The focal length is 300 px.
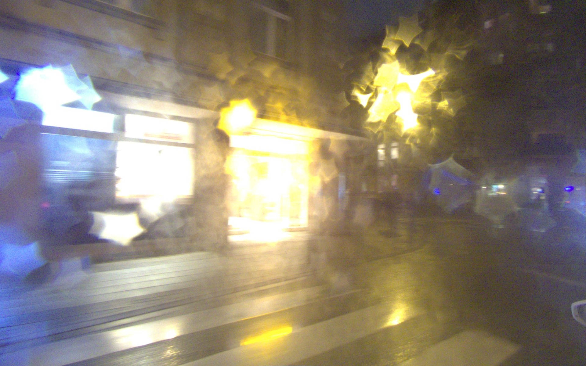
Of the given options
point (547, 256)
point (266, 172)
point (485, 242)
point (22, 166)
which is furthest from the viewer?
point (266, 172)

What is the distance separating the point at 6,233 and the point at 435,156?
26049 millimetres

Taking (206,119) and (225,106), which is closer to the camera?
(225,106)

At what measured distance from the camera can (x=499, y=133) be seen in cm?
2505

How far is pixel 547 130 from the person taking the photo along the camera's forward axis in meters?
23.4

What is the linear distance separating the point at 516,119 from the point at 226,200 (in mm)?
26422

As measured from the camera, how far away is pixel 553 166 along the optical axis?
934 inches

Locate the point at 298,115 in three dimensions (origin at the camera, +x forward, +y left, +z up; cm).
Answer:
(926, -12, 207)

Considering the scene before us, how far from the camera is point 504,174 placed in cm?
2467

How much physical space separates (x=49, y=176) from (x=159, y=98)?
250 cm

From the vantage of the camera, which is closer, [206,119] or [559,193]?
[206,119]

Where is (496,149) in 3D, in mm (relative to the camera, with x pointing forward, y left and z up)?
(25496, -17062, 2899)

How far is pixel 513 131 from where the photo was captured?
24401 mm

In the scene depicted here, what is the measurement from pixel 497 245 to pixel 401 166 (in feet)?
85.4

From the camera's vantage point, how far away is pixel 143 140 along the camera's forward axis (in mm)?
6614

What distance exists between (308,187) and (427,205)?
58.0ft

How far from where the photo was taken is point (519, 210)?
23.9 m

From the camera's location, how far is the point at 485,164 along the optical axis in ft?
85.9

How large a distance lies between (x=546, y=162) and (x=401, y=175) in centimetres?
1247

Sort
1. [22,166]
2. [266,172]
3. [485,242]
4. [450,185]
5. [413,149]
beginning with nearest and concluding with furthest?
[22,166] < [485,242] < [266,172] < [450,185] < [413,149]

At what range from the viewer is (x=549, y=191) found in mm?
23627

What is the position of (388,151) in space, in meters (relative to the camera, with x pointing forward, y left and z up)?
(35.03, -10.82, 3.76)

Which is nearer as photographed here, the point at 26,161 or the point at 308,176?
the point at 26,161
